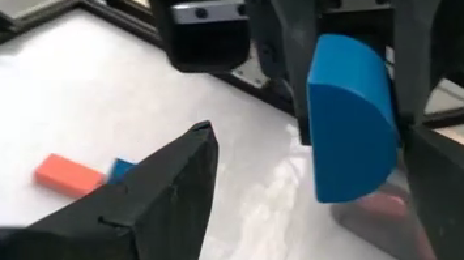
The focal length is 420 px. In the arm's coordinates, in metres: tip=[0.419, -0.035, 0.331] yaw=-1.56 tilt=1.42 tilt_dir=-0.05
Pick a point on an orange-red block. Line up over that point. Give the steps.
Orange-red block: at (68, 171)
Spot straight below the gripper: (313, 141)
Gap right in the picture ≈ -0.116 m
Gap up in the picture ≈ 0.233 m (measured in the arm's xy plane; from this camera angle, the point appears below the landing spot)
Picture right, in the arm's axes = (cos(yaw), sin(yaw)) = (cos(-1.56), sin(-1.56)) = (0.011, -1.000)
Picture up, in the arm's axes = (-sin(yaw), cos(yaw)) = (1.000, 0.011)
Move = gap right × picture right + gap up × picture up = -0.116 × (0.011, -1.000) + 0.233 × (1.000, 0.011) = (0.232, 0.119) m
Goal = tip + move = (0.419, -0.035) + (0.232, 0.119) = (0.651, 0.084) m
Length of the move = √(0.232² + 0.119²) = 0.261 m
Already lined up (within 0.02 m)? 0.261 ≥ 0.02, so no
